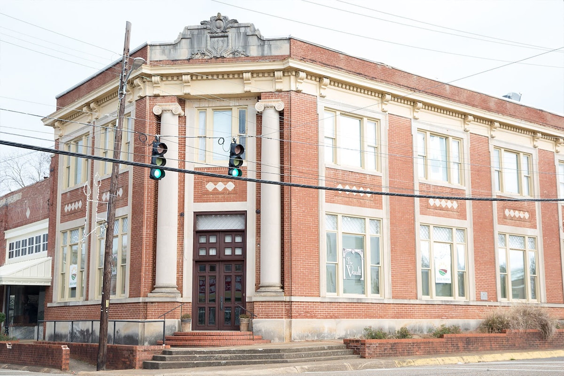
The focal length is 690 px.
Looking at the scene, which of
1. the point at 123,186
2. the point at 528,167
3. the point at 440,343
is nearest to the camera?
the point at 440,343

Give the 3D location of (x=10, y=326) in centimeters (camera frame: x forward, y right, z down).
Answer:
(3192, -1257, 640)

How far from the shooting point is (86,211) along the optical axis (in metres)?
27.0

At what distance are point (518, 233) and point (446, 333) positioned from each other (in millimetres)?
9457

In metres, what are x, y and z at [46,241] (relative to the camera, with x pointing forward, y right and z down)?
(31.27, -10.65, 2.42)

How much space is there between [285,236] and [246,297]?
93.7 inches

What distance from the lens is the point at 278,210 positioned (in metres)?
22.8

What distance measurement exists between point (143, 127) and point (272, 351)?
9.32 metres

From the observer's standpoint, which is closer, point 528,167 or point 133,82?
point 133,82

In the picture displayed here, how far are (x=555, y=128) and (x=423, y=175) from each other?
8872 millimetres

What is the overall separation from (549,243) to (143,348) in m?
19.7

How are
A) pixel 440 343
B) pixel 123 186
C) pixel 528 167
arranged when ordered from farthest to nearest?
pixel 528 167, pixel 123 186, pixel 440 343

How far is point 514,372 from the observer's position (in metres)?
16.1

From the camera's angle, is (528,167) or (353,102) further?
(528,167)

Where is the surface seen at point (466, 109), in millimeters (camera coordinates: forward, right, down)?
(28000, 7501, -3193)

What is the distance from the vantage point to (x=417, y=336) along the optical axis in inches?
954

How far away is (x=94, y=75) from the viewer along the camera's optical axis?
27234mm

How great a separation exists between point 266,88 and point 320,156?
2975 millimetres

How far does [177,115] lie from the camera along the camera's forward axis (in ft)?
78.1

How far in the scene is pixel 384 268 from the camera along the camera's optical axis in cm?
2502

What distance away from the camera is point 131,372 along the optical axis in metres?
18.0

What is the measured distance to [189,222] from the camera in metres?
23.4
